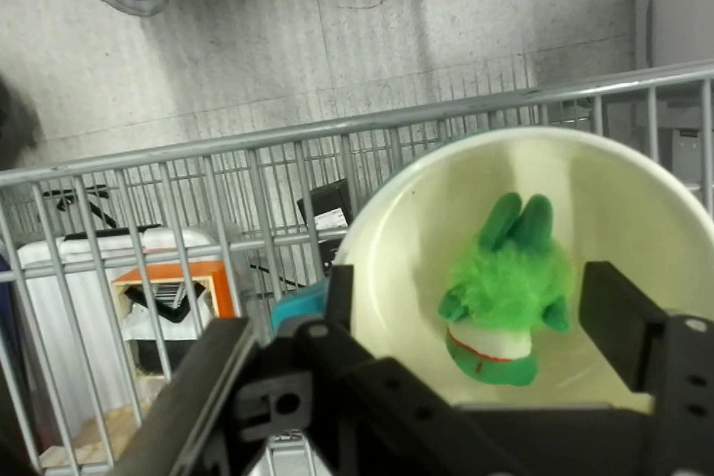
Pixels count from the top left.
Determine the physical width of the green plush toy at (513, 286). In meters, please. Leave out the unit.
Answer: 0.046
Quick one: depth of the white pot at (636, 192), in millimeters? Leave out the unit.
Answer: 175
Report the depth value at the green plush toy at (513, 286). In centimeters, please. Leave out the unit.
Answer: 18.9
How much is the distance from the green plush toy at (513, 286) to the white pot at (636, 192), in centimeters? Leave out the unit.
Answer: 5.2
